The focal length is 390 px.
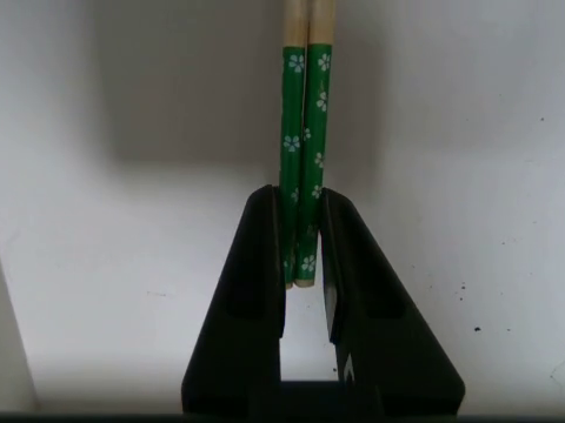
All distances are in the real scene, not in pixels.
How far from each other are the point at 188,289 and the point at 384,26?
0.12 metres

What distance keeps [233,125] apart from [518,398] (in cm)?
20.3

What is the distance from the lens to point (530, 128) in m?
0.14

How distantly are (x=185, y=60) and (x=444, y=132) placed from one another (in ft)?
0.31

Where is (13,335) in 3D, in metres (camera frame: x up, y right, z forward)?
(-0.055, -0.119, 0.165)

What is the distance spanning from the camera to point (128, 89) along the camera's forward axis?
0.13 meters

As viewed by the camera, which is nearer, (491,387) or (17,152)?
(17,152)

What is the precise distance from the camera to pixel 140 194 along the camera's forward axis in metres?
0.14

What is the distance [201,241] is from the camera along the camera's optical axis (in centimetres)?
15.4

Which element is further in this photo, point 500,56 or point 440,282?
point 440,282

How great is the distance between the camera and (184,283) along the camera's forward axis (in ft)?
0.53

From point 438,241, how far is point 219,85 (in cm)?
10.6

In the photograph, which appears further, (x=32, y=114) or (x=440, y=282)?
(x=440, y=282)

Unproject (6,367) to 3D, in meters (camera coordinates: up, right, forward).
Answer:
(-0.070, -0.123, 0.165)

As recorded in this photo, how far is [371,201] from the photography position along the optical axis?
0.15 m

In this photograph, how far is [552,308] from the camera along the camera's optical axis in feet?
0.59

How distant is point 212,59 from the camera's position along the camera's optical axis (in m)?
0.12

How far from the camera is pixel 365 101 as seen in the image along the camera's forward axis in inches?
5.23

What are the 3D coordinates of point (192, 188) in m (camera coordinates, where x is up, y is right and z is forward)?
(0.009, -0.034, 0.144)

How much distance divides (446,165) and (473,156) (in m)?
0.01

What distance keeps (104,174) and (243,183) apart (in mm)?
51
